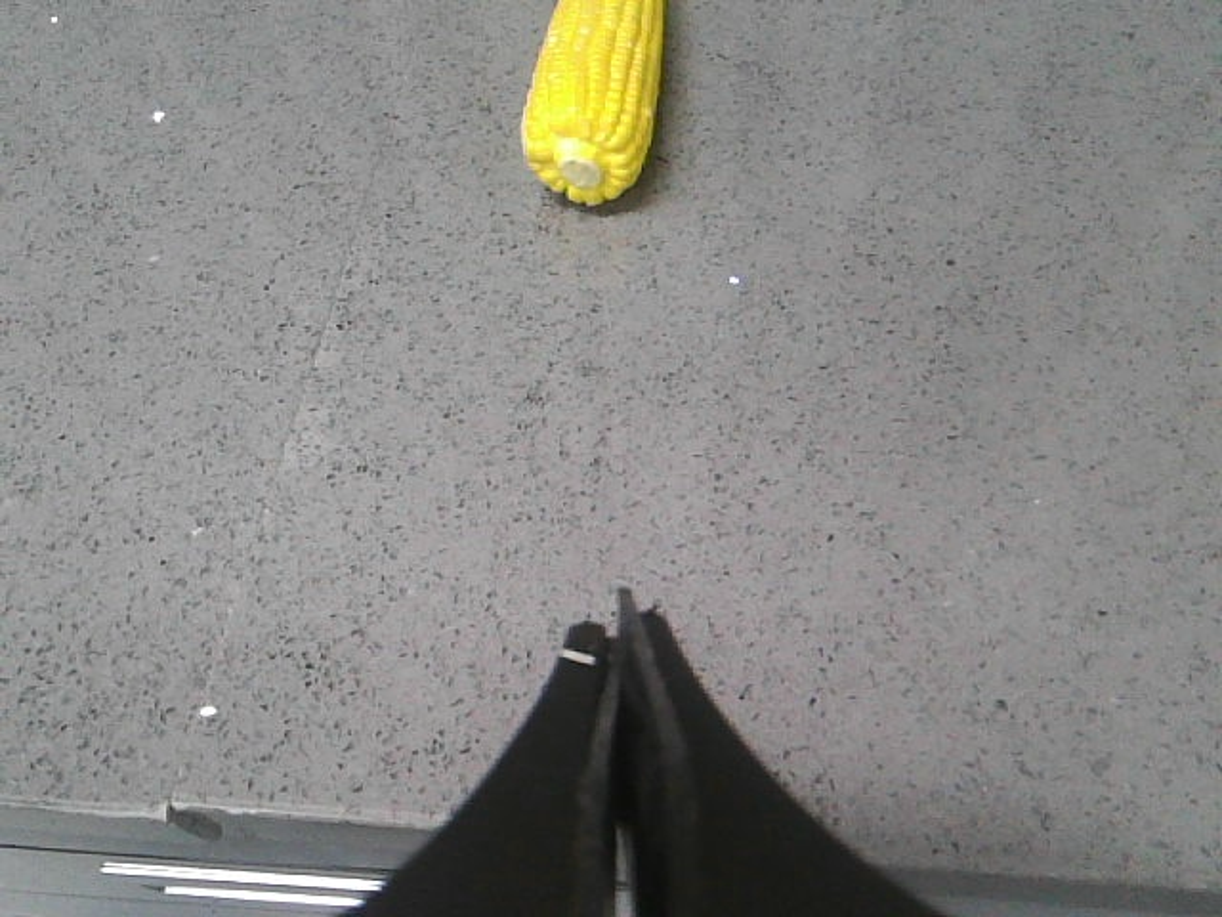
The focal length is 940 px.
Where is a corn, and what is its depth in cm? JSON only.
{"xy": [587, 119], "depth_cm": 36.1}
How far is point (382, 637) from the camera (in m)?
0.290
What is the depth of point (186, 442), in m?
0.333
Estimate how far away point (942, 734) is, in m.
0.266
